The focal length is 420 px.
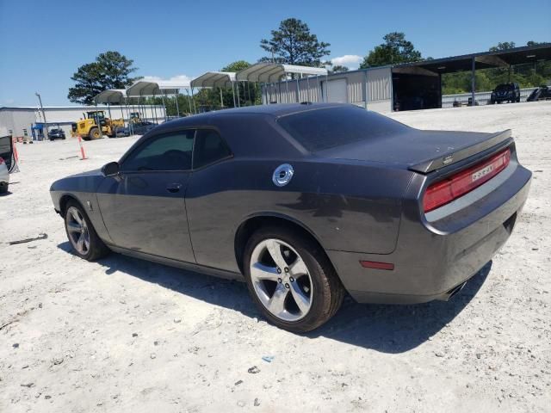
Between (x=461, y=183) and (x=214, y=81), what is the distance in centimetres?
3212

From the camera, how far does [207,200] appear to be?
3.12 metres

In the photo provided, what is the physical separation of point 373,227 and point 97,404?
1891 mm

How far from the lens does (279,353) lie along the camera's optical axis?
272 centimetres

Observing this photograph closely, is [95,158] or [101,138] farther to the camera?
[101,138]

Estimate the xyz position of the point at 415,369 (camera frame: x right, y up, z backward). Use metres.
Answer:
(0.80, -0.94, -2.40)

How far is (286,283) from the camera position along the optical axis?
2.84 m

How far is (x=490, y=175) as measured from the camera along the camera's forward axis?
2814 millimetres

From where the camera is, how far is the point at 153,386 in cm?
254

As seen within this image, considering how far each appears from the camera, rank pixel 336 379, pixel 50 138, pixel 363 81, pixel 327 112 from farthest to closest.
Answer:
pixel 50 138 > pixel 363 81 > pixel 327 112 > pixel 336 379

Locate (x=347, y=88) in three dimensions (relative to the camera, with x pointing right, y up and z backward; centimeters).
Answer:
(645, 1062, -3759)

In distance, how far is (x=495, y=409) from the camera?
6.71 feet

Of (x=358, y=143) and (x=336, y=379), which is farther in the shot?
(x=358, y=143)

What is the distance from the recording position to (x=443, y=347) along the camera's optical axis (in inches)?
101

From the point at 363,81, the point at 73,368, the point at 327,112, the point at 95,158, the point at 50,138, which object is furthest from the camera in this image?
the point at 50,138

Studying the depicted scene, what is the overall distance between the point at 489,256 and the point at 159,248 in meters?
2.60

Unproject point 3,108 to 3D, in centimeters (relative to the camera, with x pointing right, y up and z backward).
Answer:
(-4243, 1522, -6525)

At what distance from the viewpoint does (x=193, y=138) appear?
3.40 m

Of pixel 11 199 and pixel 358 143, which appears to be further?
pixel 11 199

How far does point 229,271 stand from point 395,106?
3651cm

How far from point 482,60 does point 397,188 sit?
39522mm

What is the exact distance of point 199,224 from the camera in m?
3.22

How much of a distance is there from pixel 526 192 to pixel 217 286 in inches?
104
